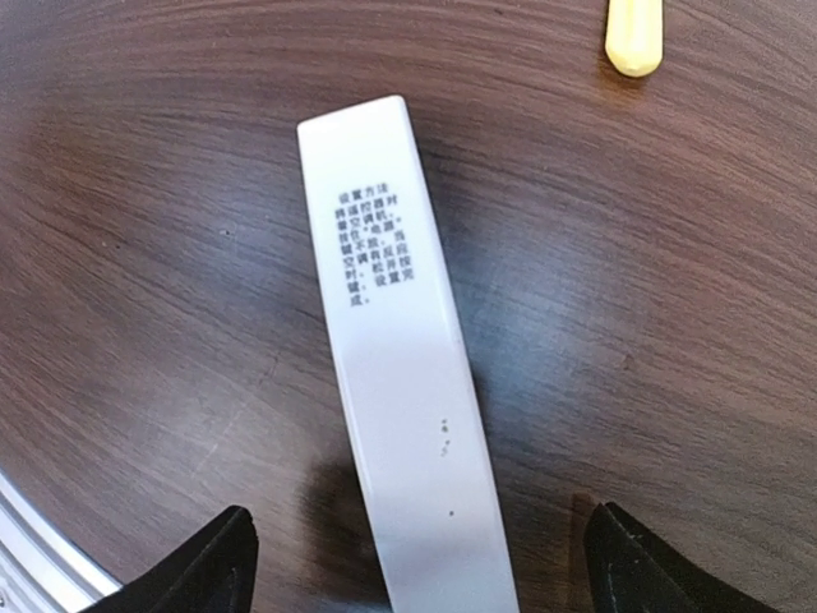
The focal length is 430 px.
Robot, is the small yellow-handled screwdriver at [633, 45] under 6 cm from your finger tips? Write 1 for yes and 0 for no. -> 0
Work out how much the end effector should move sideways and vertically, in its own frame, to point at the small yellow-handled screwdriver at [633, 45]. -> right 6.7 cm, then up 11.8 cm
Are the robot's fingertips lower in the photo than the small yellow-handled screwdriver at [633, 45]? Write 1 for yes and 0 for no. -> 1
